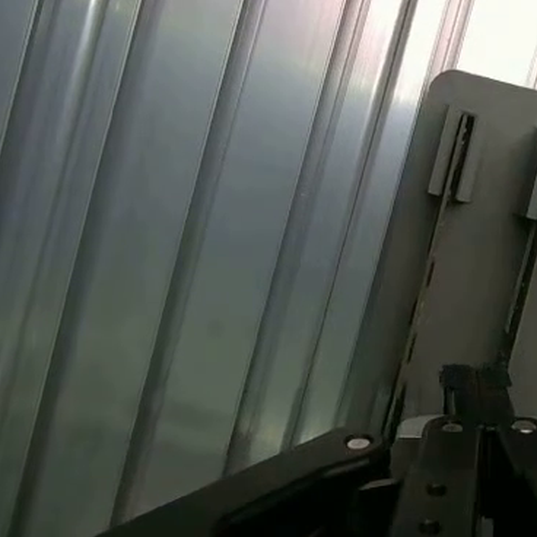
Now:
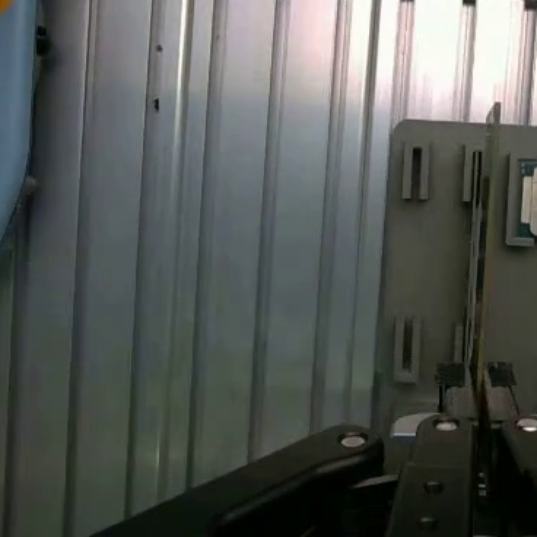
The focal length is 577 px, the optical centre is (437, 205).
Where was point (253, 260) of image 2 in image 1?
[171, 245]
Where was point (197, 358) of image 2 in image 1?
[55, 382]
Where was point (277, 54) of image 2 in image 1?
out of view
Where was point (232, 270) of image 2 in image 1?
[136, 255]
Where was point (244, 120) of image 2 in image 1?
[200, 23]
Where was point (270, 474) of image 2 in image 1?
on the gripper
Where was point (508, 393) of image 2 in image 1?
on the gripper
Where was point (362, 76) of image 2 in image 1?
out of view
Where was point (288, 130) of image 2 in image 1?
[266, 52]
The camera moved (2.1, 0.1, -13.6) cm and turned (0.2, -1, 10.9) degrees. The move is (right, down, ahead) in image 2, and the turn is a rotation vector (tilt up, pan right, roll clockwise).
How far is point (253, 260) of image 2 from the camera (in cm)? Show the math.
In image 1: (171, 245)
Lens distortion: small
Without the rotation = (171, 245) rotated by (-0.2, 1, -10.9) degrees = (195, 295)
Parallax in x = 195 - 253 = -58 px
Pixels from centre = 195 - 437 = -242 px
Depth = (focal length * move right - pixels from centre * move ahead) / parallax = (577 * 2.1 - (-242) * (-13.6)) / (-58) = (1211.7 - 3291.2) / (-58) = -2079.5 / (-58) = 35.9 cm
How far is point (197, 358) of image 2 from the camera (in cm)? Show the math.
In image 1: (55, 382)
Lens distortion: too large to triangulate
Depth by eye: about 36.6 cm
